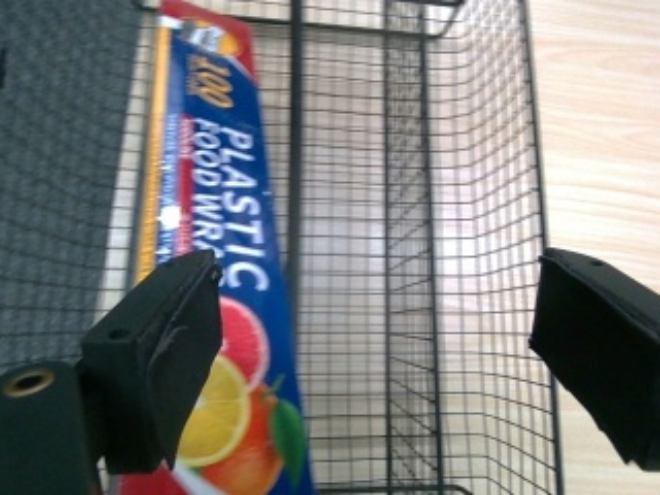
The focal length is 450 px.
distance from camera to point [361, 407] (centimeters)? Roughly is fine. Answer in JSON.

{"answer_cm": 32}

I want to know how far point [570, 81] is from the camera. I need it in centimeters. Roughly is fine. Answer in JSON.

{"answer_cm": 39}

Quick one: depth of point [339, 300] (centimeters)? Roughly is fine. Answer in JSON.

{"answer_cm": 33}

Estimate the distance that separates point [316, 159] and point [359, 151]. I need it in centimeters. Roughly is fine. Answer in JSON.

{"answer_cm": 4}

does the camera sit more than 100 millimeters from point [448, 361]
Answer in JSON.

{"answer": true}

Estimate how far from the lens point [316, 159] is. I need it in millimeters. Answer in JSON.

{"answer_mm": 346}

